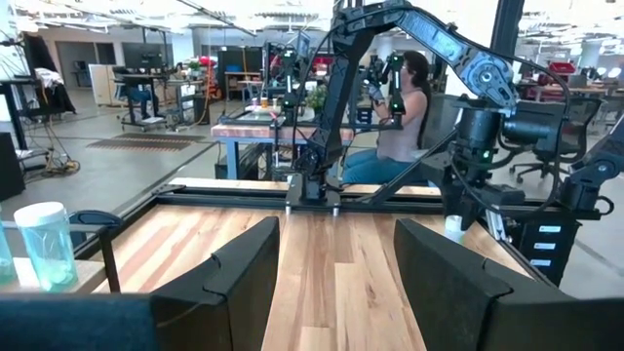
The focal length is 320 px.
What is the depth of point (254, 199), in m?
0.745
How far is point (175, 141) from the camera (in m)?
4.729
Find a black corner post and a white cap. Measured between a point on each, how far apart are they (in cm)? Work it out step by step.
Black corner post: at (501, 33), depth ≈ 58.3 cm
White cap: at (42, 214), depth ≈ 21.6 cm
Gap in the image plane ≈ 61.4 cm
Depth gap = 58.3 - 21.6 = 36.7 cm
Total distance = √(gap in the image plane² + depth gap²) = √(61.4² + 36.7²) = 71.5 cm
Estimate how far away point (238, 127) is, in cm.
174.6
